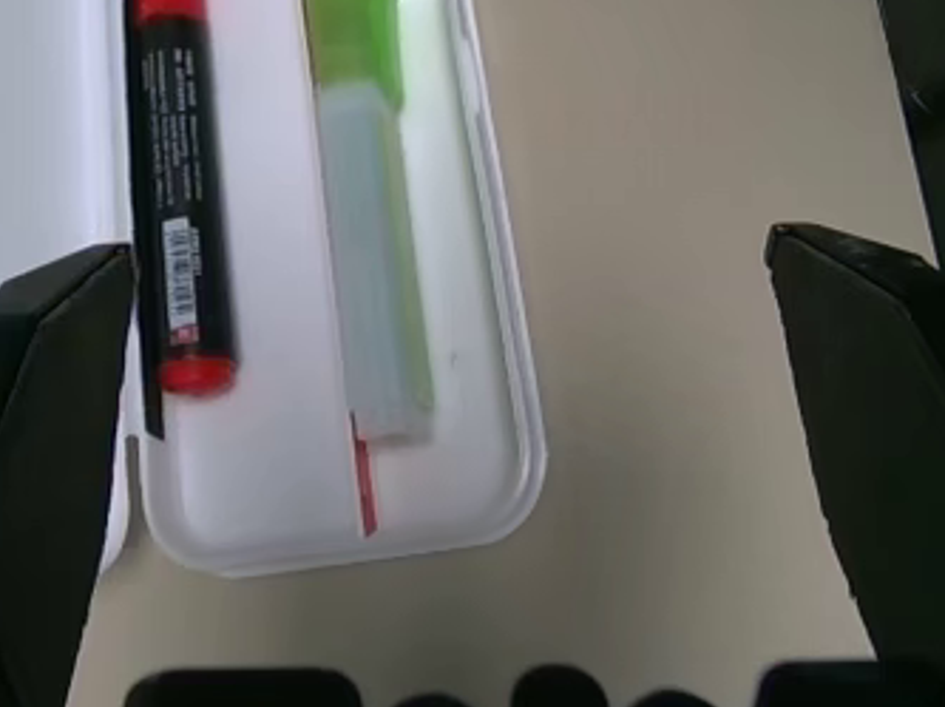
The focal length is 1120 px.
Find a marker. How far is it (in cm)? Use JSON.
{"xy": [185, 228], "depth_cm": 25.8}
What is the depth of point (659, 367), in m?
0.237
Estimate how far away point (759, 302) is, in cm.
23.6
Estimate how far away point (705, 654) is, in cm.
21.9
